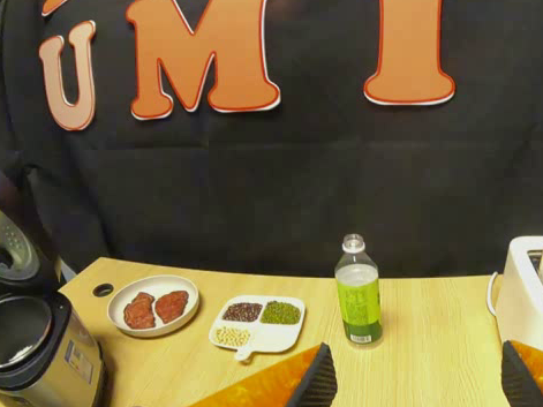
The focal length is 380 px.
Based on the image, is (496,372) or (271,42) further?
(271,42)

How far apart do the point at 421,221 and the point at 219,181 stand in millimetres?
419

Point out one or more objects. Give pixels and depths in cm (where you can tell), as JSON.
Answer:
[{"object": "cooker", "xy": [31, 356]}, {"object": "green bottle", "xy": [357, 293], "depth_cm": 47.7}]

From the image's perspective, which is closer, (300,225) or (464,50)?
(464,50)

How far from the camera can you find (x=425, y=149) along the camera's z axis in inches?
23.61

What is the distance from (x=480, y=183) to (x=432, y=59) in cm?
27.2

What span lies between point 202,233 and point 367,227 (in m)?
0.376

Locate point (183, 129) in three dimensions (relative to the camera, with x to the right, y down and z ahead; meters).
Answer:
(-0.192, -0.166, 0.751)

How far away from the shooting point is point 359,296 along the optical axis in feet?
1.569

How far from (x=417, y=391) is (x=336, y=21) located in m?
0.671

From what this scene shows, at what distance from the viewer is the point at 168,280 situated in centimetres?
78.7

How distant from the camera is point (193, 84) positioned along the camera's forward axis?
0.696 m

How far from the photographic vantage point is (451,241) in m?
0.646

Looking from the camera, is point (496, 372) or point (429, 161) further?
point (429, 161)

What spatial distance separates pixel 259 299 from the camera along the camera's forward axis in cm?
68.7

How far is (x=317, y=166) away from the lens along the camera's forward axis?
0.688 metres

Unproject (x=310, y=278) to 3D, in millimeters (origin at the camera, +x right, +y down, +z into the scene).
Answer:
(75, 175, 752)

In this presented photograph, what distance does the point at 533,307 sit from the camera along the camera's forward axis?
312 millimetres
